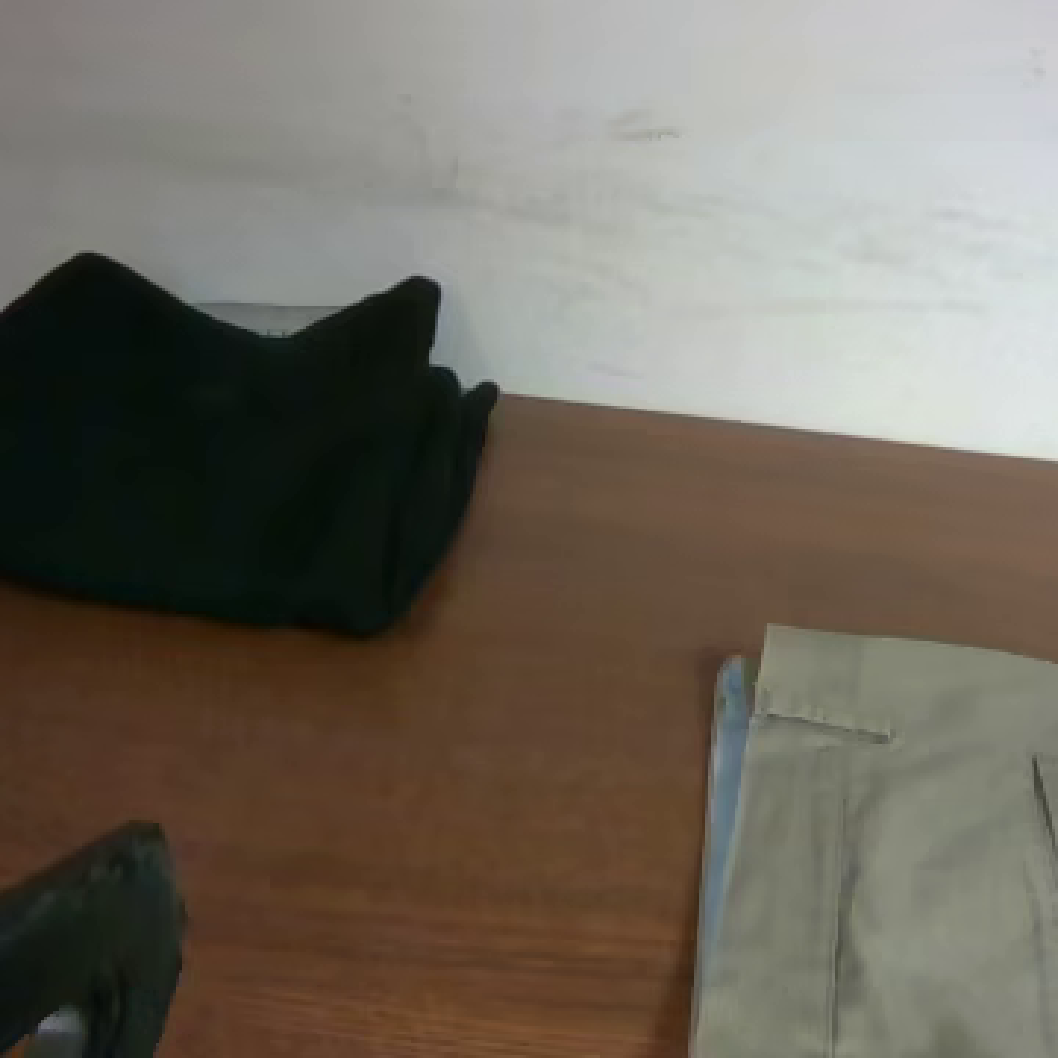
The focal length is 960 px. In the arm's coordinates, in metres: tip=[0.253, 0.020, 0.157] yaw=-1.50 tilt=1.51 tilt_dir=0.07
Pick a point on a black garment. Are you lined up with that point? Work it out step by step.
Black garment: at (127, 454)
Where the gripper would land if it went straight down: below the picture
Error right in the picture ≈ -0.236 m
Error up in the picture ≈ 0.345 m
Picture right, in the arm's axes = (cos(yaw), sin(yaw)) = (cos(-1.50), sin(-1.50)) = (0.071, -0.997)
Picture up, in the arm's axes = (-sin(yaw), cos(yaw)) = (0.997, 0.071)
Move = error right × picture right + error up × picture up = -0.236 × (0.071, -0.997) + 0.345 × (0.997, 0.071) = (0.327, 0.260) m
Goal = tip + move = (0.253, 0.020) + (0.327, 0.260) = (0.580, 0.280) m
Length of the move = √(0.327² + 0.260²) = 0.418 m
Lined up (within 0.02 m)? 0.418 ≥ 0.02, so no
